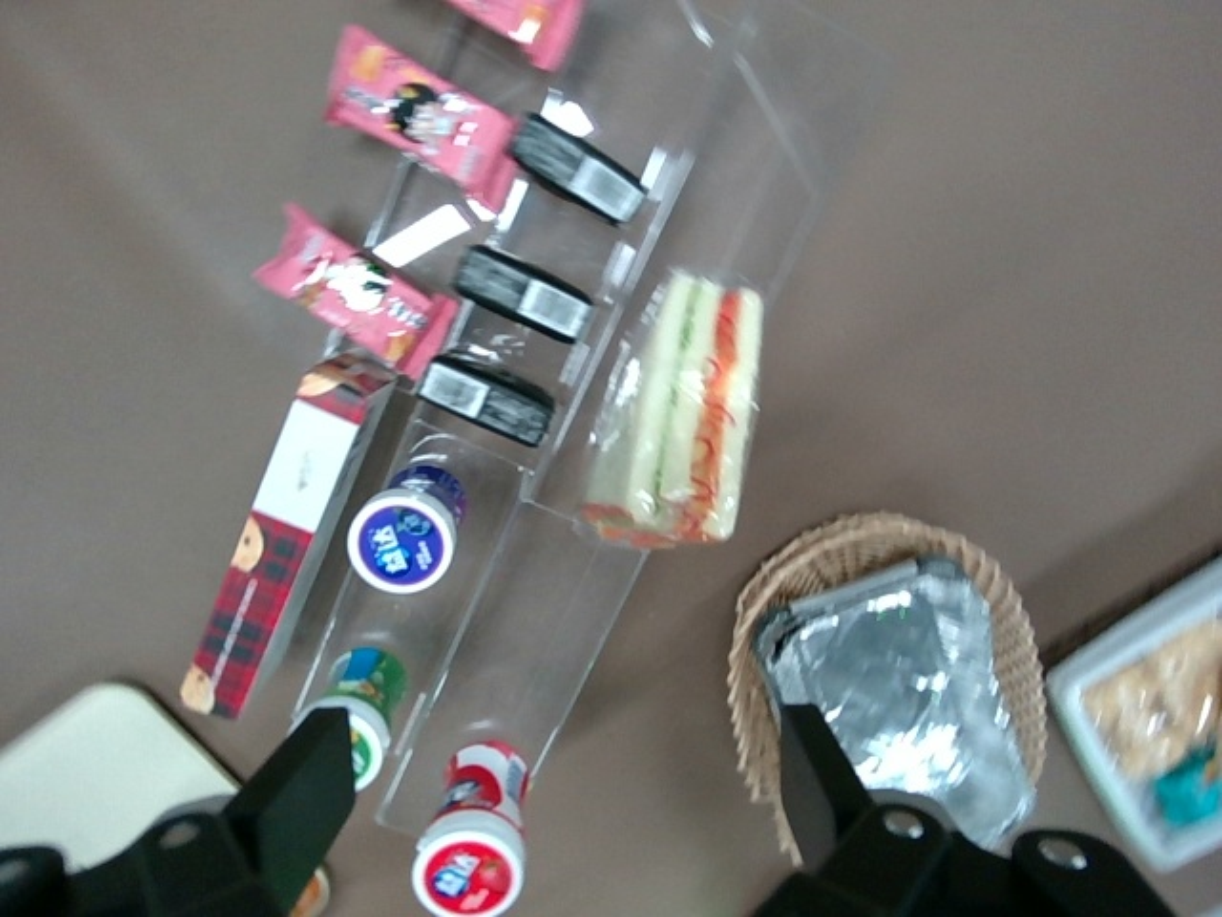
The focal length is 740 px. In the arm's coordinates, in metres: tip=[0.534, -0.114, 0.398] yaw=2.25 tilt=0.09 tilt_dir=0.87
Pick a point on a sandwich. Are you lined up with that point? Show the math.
Sandwich: at (680, 409)
Where the gripper would land: (593, 475)
Error right in the image ≈ 0.042 m
Error up in the image ≈ 0.034 m
Image right, in the arm's axes = (cos(yaw), sin(yaw)) = (cos(2.25), sin(2.25)) = (-0.628, 0.778)
Image up, in the arm's axes = (-sin(yaw), cos(yaw)) = (-0.778, -0.628)
Move = error right · image right + error up · image up = 0.042 · (-0.628, 0.778) + 0.034 · (-0.778, -0.628) = (-0.053, 0.011) m
Goal = tip + move = (0.534, -0.114) + (-0.053, 0.011) = (0.481, -0.103) m
Distance to move = √((-0.053)² + 0.011²) = 0.054 m
Lined up (within 0.02 m)? 0.054 ≥ 0.02, so no
